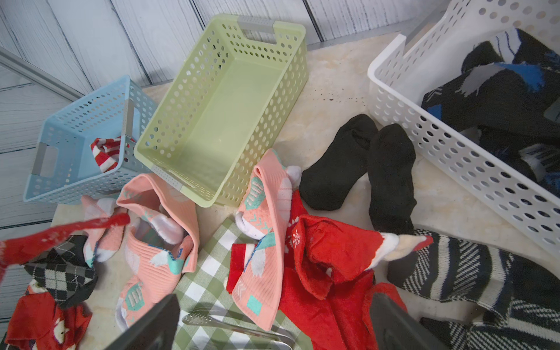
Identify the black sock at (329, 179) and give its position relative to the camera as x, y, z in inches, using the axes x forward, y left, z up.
(11.7, -3.2, 0.4)
